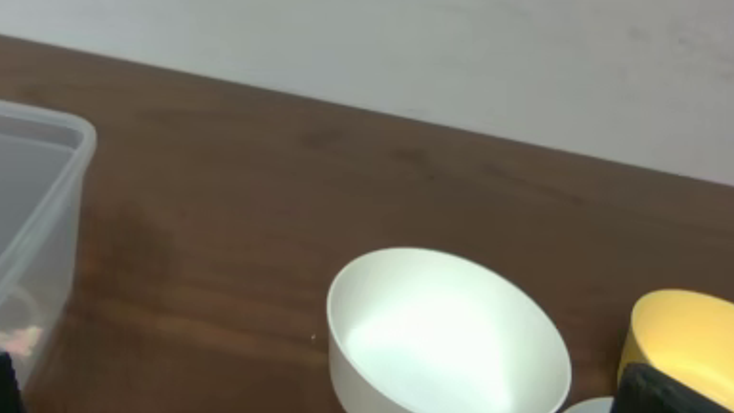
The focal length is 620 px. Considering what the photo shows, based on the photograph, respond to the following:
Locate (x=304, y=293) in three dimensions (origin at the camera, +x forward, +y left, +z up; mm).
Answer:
(372, 38, -52)

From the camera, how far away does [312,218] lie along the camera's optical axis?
43.6 cm

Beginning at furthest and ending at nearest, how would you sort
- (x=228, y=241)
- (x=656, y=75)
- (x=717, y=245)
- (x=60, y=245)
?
(x=656, y=75)
(x=717, y=245)
(x=228, y=241)
(x=60, y=245)

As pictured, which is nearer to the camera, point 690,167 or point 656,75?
point 656,75

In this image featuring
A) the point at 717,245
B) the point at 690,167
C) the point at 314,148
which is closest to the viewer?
the point at 314,148

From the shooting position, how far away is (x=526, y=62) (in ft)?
1.946

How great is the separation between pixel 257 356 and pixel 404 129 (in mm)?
329

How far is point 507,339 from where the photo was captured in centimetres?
34.3

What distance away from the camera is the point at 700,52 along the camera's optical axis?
0.595 metres

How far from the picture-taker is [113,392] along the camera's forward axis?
0.281 m

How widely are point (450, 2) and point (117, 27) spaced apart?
30.9 cm

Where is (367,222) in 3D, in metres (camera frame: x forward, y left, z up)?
(0.451, 0.000, -0.011)

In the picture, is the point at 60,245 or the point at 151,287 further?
the point at 151,287

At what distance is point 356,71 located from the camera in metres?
0.590

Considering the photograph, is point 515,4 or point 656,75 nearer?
point 515,4

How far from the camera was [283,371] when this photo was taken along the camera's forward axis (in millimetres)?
318

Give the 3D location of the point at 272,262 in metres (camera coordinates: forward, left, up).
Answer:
(0.388, 0.060, -0.035)

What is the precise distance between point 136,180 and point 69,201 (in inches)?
6.56

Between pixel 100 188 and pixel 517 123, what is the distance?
0.403 meters

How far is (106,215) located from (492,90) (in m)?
0.382

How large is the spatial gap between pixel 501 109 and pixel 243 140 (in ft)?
0.857

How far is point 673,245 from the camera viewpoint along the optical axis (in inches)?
21.08

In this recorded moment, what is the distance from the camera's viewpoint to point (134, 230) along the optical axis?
37.8 centimetres
